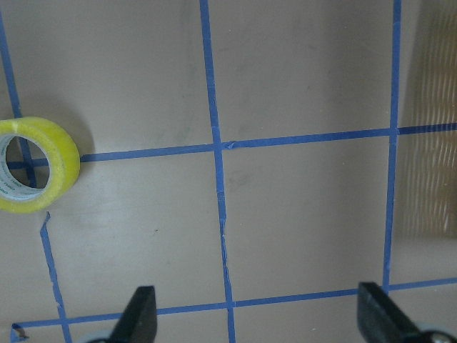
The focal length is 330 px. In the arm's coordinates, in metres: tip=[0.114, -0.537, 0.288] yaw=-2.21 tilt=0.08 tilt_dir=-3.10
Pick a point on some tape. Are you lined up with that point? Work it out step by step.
Tape: at (19, 198)
Spot straight below the gripper: (227, 176)
Error right in the picture ≈ -0.253 m
Error up in the picture ≈ -0.011 m
Picture right, in the arm's axes = (cos(yaw), sin(yaw)) = (cos(-2.21), sin(-2.21)) = (-0.597, -0.803)
Picture up, in the arm's axes = (-sin(yaw), cos(yaw)) = (0.803, -0.597)
Move = error right * picture right + error up * picture up = -0.253 * (-0.597, -0.803) + (-0.011) * (0.803, -0.597) = (0.142, 0.210) m
Goal = tip + move = (0.114, -0.537) + (0.142, 0.210) = (0.256, -0.327) m
Length of the move = sqrt(0.142^2 + 0.210^2) = 0.254 m
Lined up (within 0.02 m)? 0.254 >= 0.02, so no
